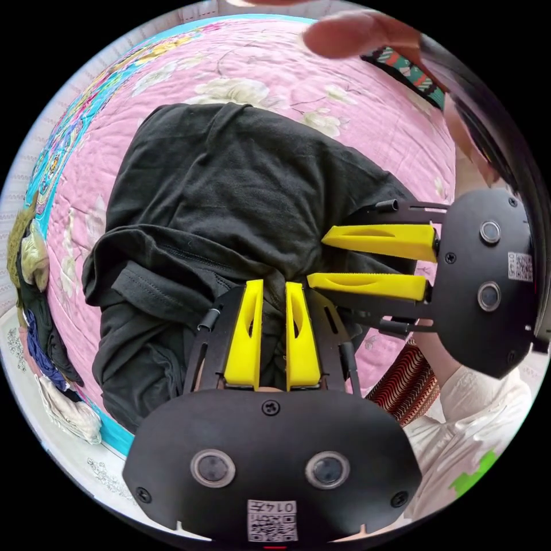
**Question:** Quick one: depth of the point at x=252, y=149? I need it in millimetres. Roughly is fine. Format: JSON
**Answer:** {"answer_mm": 148}

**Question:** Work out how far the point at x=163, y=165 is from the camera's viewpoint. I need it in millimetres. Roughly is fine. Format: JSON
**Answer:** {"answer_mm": 141}

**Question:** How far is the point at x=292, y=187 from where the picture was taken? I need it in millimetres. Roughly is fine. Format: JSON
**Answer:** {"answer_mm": 158}

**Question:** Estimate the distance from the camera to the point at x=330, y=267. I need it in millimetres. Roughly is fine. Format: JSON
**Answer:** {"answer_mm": 181}

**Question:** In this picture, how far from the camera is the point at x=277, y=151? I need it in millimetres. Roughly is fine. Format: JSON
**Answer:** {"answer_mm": 149}

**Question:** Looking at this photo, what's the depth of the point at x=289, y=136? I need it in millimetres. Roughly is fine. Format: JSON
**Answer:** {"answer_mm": 143}

